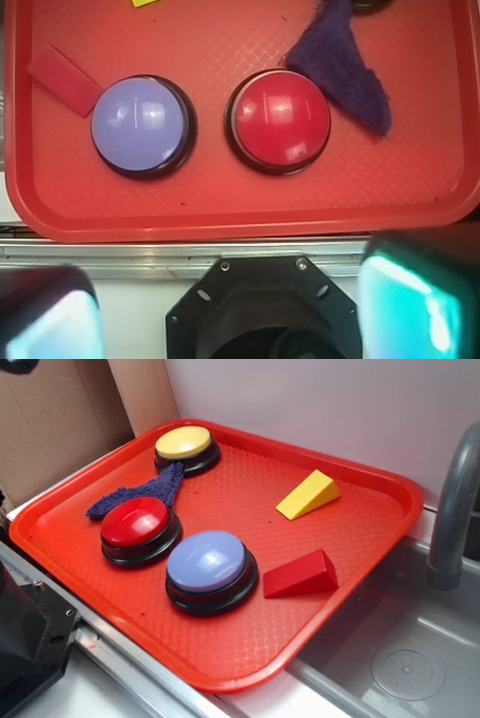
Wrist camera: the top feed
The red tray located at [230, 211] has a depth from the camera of 292mm.
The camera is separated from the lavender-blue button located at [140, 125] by 258mm.
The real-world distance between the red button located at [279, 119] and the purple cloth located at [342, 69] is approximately 70mm.
